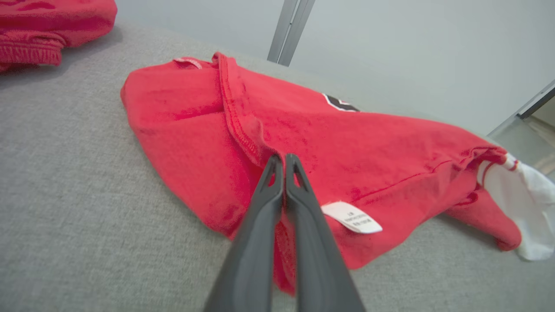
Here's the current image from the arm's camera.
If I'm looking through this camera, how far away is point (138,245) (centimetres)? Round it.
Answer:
approximately 12 centimetres
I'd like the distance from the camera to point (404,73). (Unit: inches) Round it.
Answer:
approximately 27 inches
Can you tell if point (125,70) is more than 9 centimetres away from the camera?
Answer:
yes
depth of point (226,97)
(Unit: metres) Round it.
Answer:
approximately 0.15 metres
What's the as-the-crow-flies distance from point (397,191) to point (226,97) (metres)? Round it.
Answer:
approximately 0.15 metres
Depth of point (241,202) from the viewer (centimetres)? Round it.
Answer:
approximately 13 centimetres
